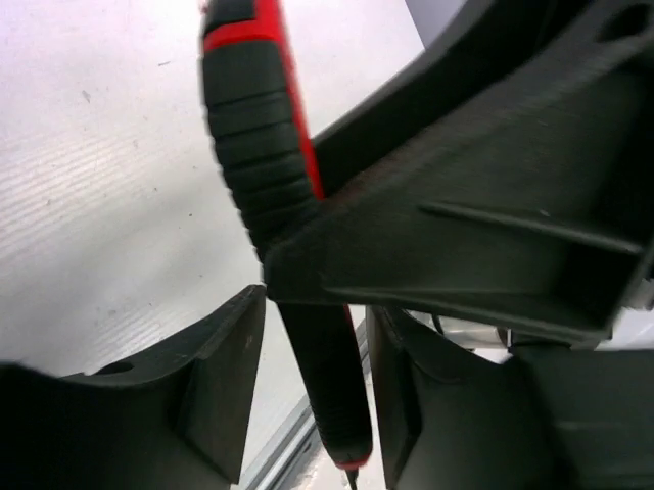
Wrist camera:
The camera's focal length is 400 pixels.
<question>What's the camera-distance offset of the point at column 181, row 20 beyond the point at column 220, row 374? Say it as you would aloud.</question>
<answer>Two hundred three millimetres.</answer>
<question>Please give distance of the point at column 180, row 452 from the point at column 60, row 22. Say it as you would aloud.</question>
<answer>Two hundred seventy-eight millimetres.</answer>
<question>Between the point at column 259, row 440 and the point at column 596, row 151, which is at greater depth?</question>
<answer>The point at column 259, row 440.</answer>
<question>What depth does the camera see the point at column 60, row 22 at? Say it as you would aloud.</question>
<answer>Two hundred thirty-nine millimetres.</answer>
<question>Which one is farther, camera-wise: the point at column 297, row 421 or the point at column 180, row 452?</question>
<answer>The point at column 297, row 421.</answer>
